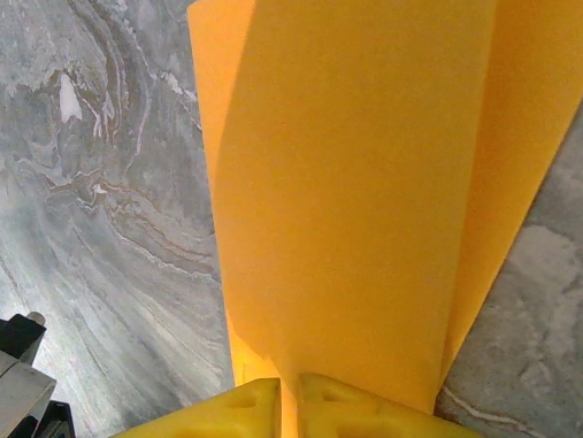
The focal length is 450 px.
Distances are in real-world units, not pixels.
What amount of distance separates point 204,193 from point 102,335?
11.0 cm

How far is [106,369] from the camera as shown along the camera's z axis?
193 millimetres

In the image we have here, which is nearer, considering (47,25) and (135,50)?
(135,50)

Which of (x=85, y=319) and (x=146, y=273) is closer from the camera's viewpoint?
(x=146, y=273)

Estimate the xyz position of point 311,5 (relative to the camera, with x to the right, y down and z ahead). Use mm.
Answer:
(3, -36, 75)

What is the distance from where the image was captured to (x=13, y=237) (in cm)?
27.9

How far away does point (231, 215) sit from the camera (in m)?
0.102

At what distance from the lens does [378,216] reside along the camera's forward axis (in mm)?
73

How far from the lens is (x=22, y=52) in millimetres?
198

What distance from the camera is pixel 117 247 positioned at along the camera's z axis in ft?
0.520

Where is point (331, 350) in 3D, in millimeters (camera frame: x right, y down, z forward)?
(8, 25, 86)

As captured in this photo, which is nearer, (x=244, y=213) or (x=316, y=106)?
(x=316, y=106)

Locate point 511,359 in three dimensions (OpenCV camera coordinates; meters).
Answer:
(0.031, 0.020, 0.063)

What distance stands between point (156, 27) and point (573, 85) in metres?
0.097

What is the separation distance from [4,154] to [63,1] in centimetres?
14.0

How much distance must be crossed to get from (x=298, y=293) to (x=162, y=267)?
6.1cm

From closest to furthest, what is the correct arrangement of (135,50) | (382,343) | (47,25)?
(382,343)
(135,50)
(47,25)

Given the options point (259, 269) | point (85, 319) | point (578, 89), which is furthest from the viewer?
point (85, 319)

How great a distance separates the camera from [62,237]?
0.203 meters

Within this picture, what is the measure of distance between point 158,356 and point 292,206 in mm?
91

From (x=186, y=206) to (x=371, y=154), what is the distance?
6.2 cm

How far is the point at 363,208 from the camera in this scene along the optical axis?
7.5 cm

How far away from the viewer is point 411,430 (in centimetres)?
6.7
